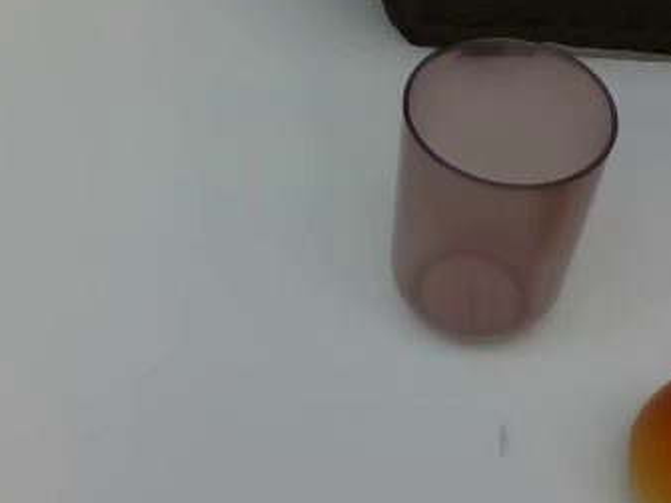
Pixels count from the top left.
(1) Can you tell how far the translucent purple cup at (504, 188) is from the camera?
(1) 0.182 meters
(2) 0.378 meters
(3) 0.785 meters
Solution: (2)
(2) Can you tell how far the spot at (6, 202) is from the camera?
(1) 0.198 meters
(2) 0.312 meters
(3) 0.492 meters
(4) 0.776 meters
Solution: (3)
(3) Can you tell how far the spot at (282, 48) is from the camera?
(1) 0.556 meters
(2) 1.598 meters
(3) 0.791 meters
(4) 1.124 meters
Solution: (1)
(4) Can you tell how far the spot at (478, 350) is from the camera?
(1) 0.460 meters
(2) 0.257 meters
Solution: (1)
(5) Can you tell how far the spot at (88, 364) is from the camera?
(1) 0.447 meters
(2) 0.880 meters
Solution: (1)
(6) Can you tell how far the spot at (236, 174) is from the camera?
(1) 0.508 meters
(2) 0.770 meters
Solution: (1)
